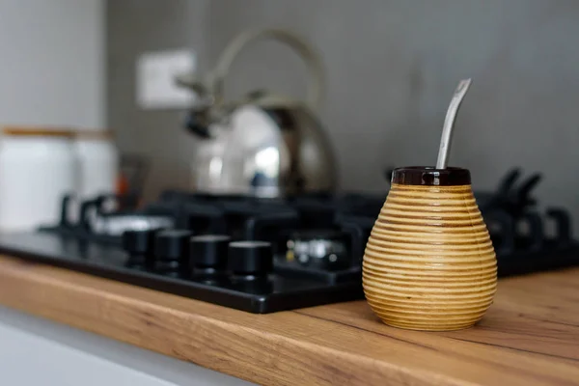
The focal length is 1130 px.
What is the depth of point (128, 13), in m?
1.890
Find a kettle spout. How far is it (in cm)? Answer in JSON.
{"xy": [201, 107], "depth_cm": 137.7}
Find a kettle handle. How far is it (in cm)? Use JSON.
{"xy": [282, 38], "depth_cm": 145.4}
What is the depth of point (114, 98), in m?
1.924
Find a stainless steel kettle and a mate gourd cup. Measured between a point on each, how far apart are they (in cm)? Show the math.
Stainless steel kettle: at (260, 131), depth ~ 133.4 cm
Mate gourd cup: at (430, 254), depth ~ 86.2 cm
Gap across the image ~ 18.6 cm
Depth gap = 133.4 - 86.2 = 47.2 cm
Straight-line distance = sqrt(gap across the image**2 + depth gap**2) = sqrt(18.6**2 + 47.2**2) = 50.7 cm
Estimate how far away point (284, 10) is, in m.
1.602
